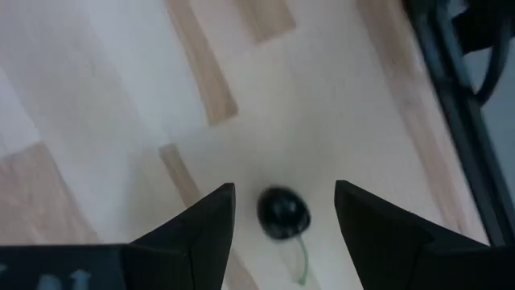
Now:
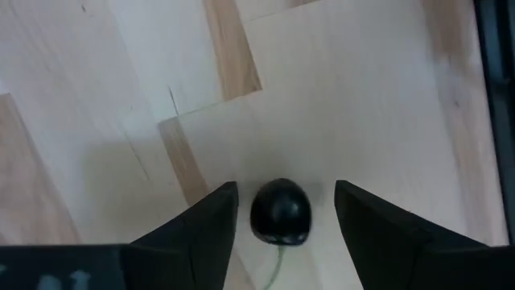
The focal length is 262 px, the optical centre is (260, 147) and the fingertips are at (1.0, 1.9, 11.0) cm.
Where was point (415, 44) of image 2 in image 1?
[365, 61]
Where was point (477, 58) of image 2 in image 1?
[422, 66]
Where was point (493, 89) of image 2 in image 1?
[441, 87]
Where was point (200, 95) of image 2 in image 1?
[190, 123]
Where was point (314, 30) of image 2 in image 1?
[279, 61]
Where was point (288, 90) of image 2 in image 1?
[263, 111]
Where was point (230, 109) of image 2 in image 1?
[216, 131]
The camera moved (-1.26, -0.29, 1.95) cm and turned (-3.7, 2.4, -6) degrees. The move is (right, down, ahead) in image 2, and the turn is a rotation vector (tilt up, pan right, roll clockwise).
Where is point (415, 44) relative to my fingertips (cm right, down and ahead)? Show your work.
In image 1: (365, 61)
Lens distortion: small
With the camera's turn undone = (365, 61) rotated by (3.7, -2.4, 6) degrees = (364, 55)
Parallax in x = 364 - 415 = -51 px
Pixels from centre = 364 - 260 = 104 px
Depth = (focal length · move right - pixels from centre · move ahead) / parallax = (262 · (-1.26) - 104 · 1.95) / (-51) = (-330.12 - 202.8) / (-51) = -532.92 / (-51) = 10.4 cm
Right of the camera = (x - centre x) · depth / focal length = (415 - 260) · 10.4 / 262 = 6.2 cm
Down from the camera = (y - centre y) · depth / focal length = (44 - 147) · 10.4 / 262 = -4.1 cm
Offset = (right, down, depth) - fingertips = (6.2, -4.1, 10.4) - (1.0, 1.9, 11.0) = (5.2, -6.0, -0.6) cm
Would closing now pinch that exact spot? no
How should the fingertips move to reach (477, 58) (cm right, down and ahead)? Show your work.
In image 1: (422, 66)
Lens distortion: small
With the camera's turn undone = (422, 66) rotated by (3.7, -2.4, 6) degrees = (419, 66)
Parallax in x = 419 - 477 = -58 px
Pixels from centre = 419 - 260 = 159 px
Depth = (focal length · move right - pixels from centre · move ahead) / parallax = (262 · (-1.26) - 159 · 1.95) / (-58) = (-330.12 - 310.05) / (-58) = -640.17 / (-58) = 11.0 cm
Right of the camera ≈ 9.3 cm
Down from the camera ≈ -3.8 cm
Offset = (right, down, depth) - fingertips = (9.3, -3.8, 11.0) - (1.0, 1.9, 11.0) = (8.3, -5.7, 0.0) cm
Would closing now pinch that exact spot? no
